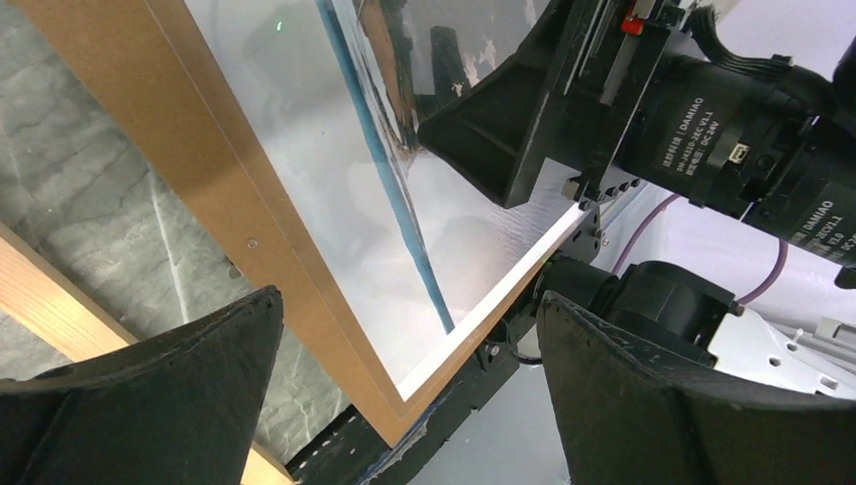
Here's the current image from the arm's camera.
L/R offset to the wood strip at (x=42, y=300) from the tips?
Should be 129 mm to the left.
